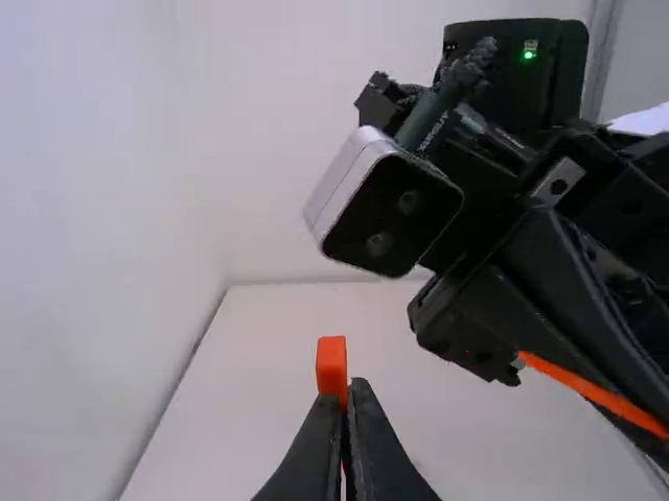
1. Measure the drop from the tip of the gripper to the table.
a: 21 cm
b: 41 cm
b
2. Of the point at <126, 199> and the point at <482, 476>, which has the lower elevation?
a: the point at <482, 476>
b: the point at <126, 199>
a
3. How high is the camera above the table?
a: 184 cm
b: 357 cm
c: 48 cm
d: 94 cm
c
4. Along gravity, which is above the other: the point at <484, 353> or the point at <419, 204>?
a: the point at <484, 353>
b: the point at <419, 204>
b
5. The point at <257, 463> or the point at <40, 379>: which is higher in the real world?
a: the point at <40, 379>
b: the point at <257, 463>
a
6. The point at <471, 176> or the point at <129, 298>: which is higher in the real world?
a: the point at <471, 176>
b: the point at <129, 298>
a
